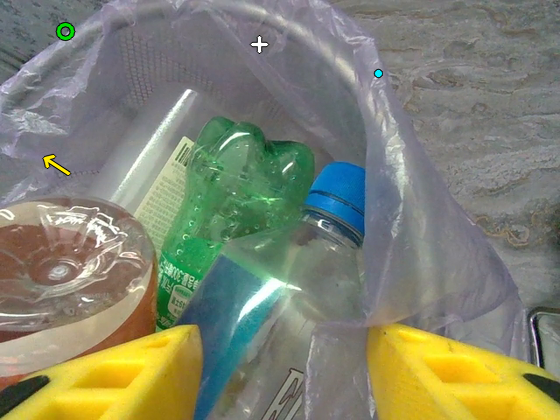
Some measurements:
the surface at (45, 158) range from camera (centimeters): 20
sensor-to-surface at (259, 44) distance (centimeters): 14
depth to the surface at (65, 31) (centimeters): 69
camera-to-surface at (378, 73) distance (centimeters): 10
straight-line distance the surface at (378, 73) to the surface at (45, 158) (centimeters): 20
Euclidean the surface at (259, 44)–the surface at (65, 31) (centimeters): 76
